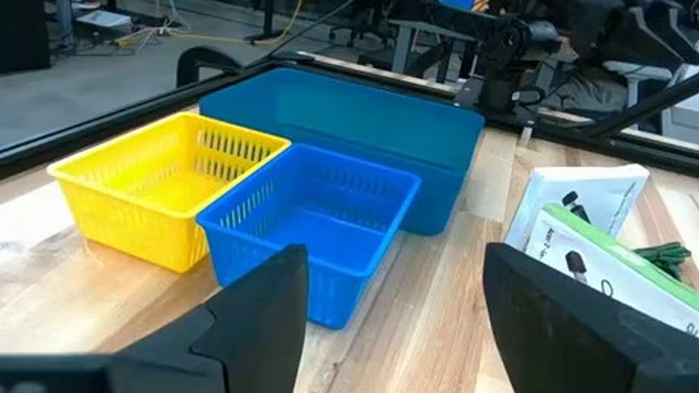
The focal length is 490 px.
| which nearer the surface at 281,72 or the surface at 40,158 | the surface at 40,158 |
| which nearer the surface at 260,32 or the surface at 105,216 | the surface at 105,216 |
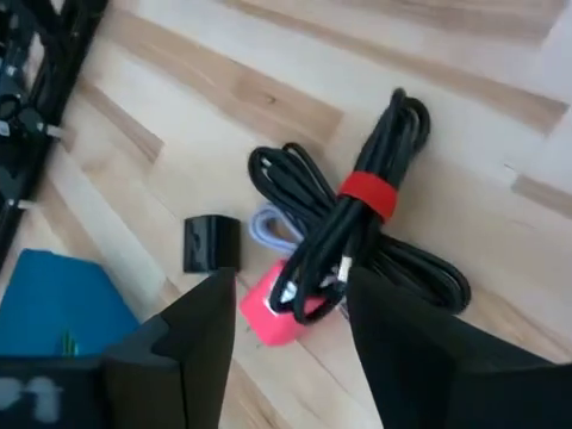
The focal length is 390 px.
| which nearer the surface at 211,287 or the surface at 312,310 | the surface at 211,287 |
| which nearer the surface at 109,257 or the surface at 265,322 | the surface at 265,322 |
